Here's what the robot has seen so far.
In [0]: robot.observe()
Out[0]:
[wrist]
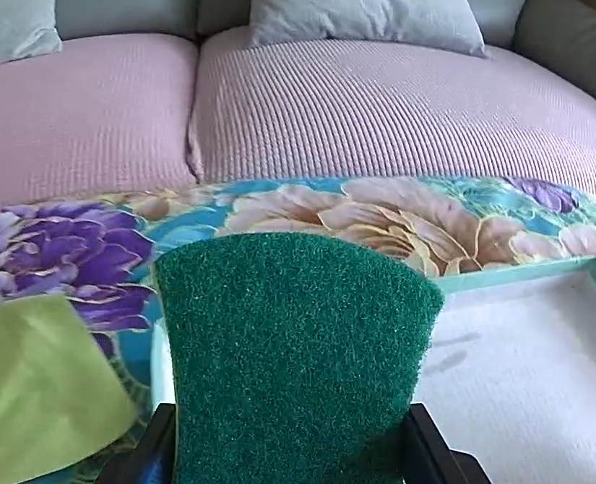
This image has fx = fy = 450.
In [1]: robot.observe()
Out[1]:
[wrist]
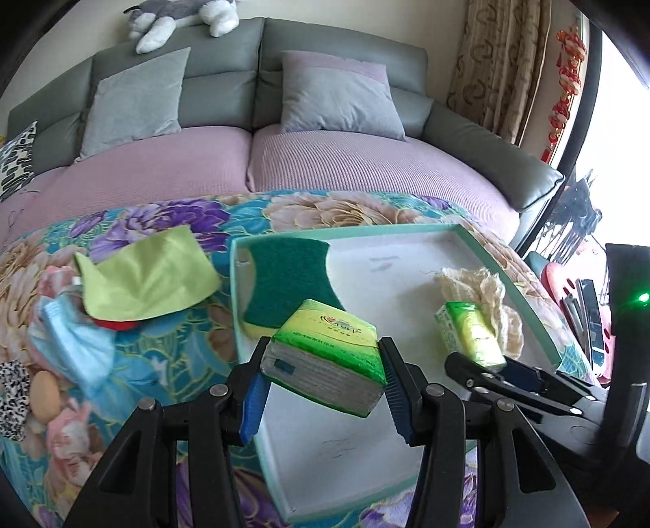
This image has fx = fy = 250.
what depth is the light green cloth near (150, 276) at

7.4 inches

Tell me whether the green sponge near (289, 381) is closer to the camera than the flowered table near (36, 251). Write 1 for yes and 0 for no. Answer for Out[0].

1

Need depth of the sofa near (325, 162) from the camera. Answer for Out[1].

18.5 inches

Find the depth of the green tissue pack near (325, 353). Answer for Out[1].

3.6 inches

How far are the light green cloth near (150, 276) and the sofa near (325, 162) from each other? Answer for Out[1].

15.8 inches

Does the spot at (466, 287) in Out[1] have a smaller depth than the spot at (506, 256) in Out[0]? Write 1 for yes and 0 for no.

1

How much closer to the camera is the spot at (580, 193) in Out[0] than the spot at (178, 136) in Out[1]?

5.3 inches

